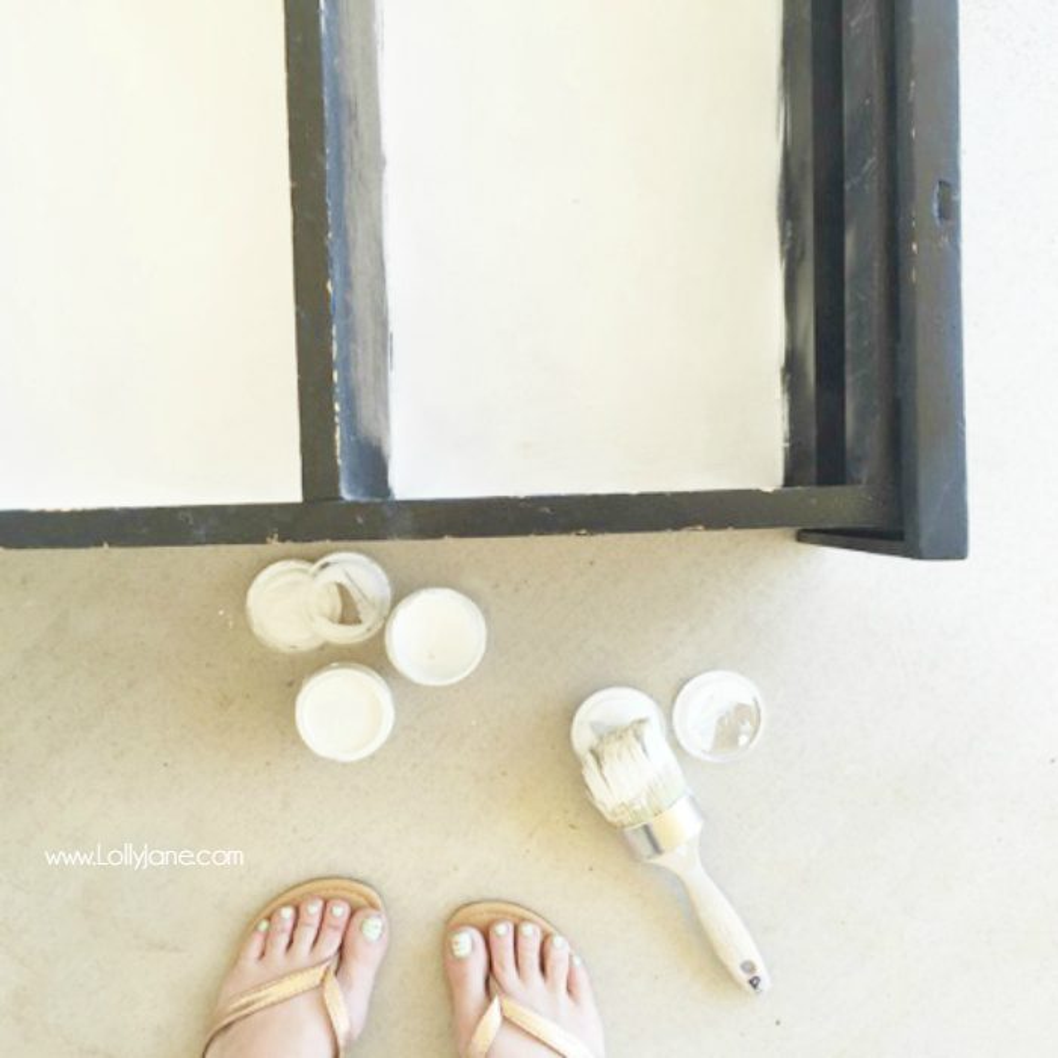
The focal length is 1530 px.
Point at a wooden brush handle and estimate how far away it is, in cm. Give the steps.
Position in the image: (726, 930)
Endpoints: (685, 863), (762, 993)
Size in the image = sqrt((762 - 685)**2 + (993 - 863)**2) = 151 px
Physical size ~ 10.4 cm
Depth = focal length * physical size / size in the image = 1530 * 10.4 / 151 = 105.4 cm
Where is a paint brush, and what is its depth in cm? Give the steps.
Position in the image: (667, 835)
Endpoints: (609, 732), (761, 992)
Size in the image = sqrt((761 - 609)**2 + (992 - 732)**2) = 301 px
Physical size ~ 20.3 cm
Depth = focal length * physical size / size in the image = 1530 * 20.3 / 301 = 103.2 cm
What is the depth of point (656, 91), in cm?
96.7
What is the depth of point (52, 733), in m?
1.08
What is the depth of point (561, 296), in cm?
98.0
